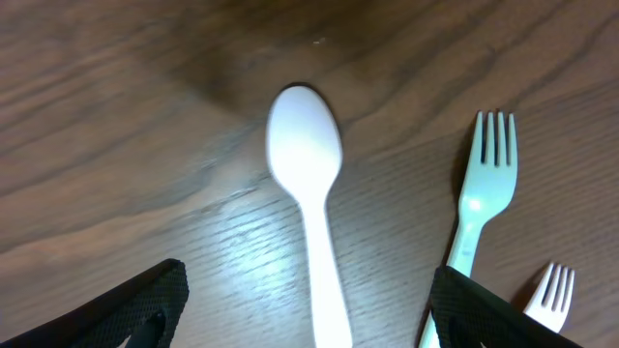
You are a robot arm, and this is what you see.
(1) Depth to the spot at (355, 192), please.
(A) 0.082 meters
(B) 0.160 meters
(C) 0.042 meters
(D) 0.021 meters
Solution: B
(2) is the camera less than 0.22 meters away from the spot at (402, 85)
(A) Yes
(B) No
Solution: A
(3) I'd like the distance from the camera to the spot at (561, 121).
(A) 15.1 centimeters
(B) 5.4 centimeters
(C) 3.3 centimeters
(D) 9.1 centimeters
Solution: A
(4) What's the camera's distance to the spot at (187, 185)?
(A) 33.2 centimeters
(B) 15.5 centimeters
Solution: B
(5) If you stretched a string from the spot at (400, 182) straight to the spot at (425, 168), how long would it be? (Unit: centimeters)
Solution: 1.4 centimeters
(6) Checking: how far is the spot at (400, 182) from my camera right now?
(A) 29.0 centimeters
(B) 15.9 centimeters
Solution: B
